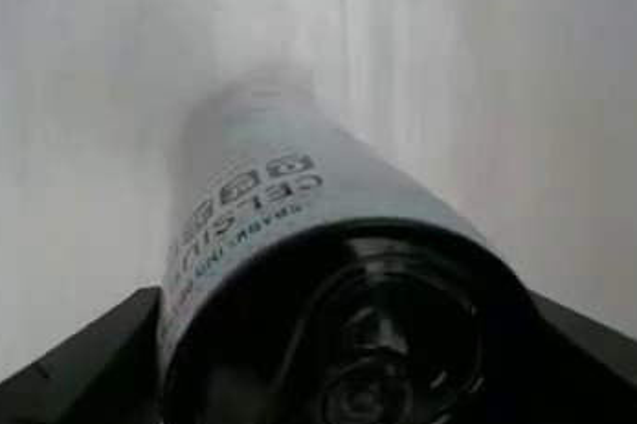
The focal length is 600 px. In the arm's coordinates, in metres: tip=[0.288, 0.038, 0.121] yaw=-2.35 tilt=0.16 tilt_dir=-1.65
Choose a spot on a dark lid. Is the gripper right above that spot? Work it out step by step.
Dark lid: pixel (340, 393)
Spot straight below the gripper: (335, 325)
Gap right in the picture ≈ -0.004 m
Gap up in the picture ≈ 0.000 m
Picture right, in the arm's axes = (cos(yaw), sin(yaw)) = (cos(-2.35), sin(-2.35)) = (-0.703, -0.711)
Picture up, in the arm's axes = (-sin(yaw), cos(yaw)) = (0.711, -0.703)
Move = gap right × picture right + gap up × picture up = -0.004 × (-0.703, -0.711) + 0.000 × (0.711, -0.703) = (0.003, 0.003) m
New position = tip + move = (0.288, 0.038) + (0.003, 0.003) = (0.291, 0.041) m
Distance to move = √(0.003² + 0.003²) = 0.004 m
Lined up (within 0.02 m)? 0.004 < 0.02, so yes
